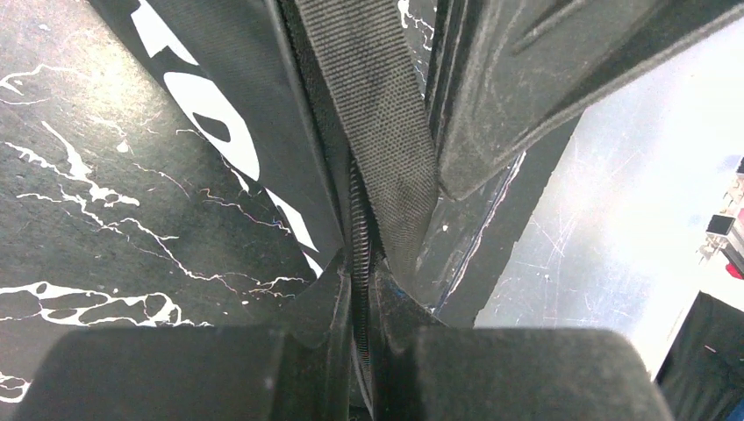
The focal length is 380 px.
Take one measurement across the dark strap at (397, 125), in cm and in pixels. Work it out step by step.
Actual span ≈ 1.9 cm
Edge pixels: (350, 143), (426, 115)
Span in the image = √((426 − 350)² + (143 − 115)²) = 81 px
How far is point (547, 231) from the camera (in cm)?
42.1
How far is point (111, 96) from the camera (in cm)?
22.0
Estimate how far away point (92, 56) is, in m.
0.212
